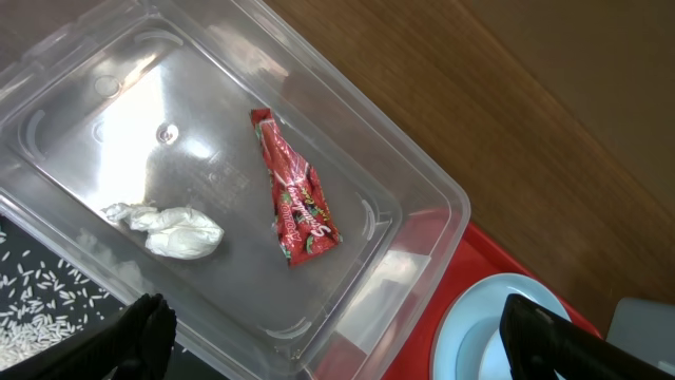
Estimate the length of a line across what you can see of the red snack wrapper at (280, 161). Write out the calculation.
True size: about 13.6 cm
Edges: (260, 108), (316, 255)
Size in the image = sqrt((316 - 260)^2 + (255 - 108)^2) = 157 px
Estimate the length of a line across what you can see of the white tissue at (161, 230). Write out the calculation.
True size: about 3.2 cm
Edges: (160, 254), (163, 210)
Size in the image = sqrt((163 - 160)^2 + (254 - 210)^2) = 44 px
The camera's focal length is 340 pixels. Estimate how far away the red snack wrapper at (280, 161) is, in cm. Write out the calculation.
Depth = focal length * true size / size in the image = 340 * 13.6 / 157 = 29.5 cm
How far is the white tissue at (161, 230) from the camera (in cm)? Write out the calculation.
Depth = focal length * true size / size in the image = 340 * 3.2 / 44 = 24.7 cm
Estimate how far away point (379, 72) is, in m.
0.369
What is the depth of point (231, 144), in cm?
30.0
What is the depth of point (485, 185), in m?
0.388
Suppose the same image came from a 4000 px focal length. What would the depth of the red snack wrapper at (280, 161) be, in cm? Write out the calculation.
Depth = focal length * true size / size in the image = 4000 * 13.6 / 157 = 346.5 cm
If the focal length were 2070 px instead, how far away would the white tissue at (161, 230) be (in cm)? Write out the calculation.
Depth = focal length * true size / size in the image = 2070 * 3.2 / 44 = 150.5 cm
